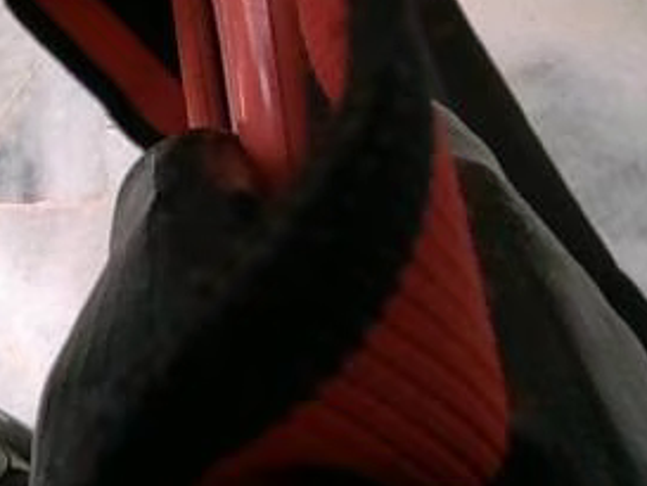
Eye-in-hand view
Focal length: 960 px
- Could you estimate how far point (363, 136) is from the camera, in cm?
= 8
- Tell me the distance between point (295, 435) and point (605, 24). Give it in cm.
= 79
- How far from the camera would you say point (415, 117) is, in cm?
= 8
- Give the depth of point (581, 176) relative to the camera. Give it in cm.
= 78
